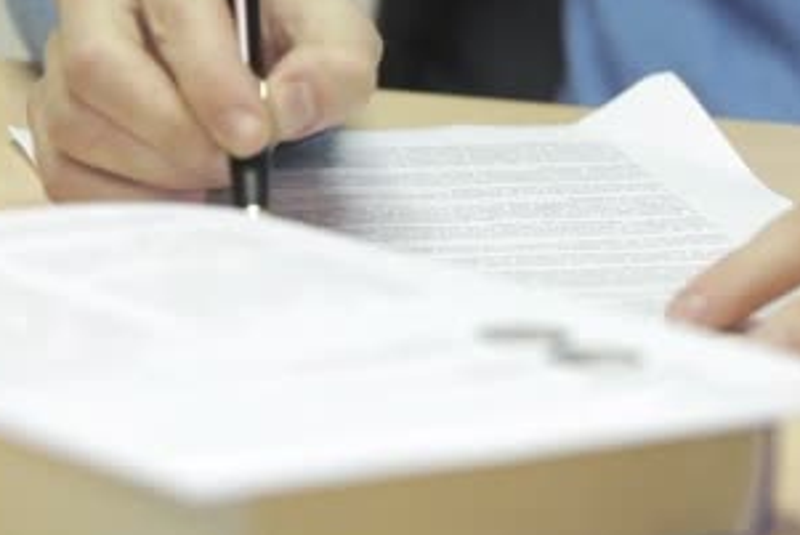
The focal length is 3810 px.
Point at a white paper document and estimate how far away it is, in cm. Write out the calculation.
Pixel: (543, 192)
Endpoints: (11, 134), (788, 203)
Apparent size = √((788 - 11)² + (203 - 134)²) = 780 px
True size ≈ 29.2 cm
Depth = focal length · true size / apparent size = 3810 · 29.2 / 780 = 142.6 cm
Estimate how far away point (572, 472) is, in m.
1.006
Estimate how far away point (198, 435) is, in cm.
95.3
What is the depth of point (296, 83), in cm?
132.6
